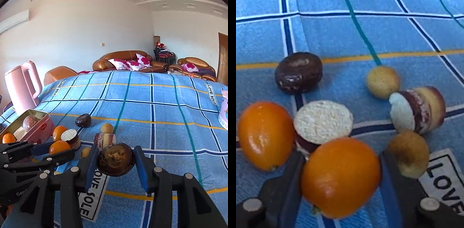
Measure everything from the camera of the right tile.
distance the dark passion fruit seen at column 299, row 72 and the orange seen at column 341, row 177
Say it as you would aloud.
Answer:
ninety-eight millimetres
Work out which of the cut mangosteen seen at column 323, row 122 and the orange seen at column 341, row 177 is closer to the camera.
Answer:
the orange
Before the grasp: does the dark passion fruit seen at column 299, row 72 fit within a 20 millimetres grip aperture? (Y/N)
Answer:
N
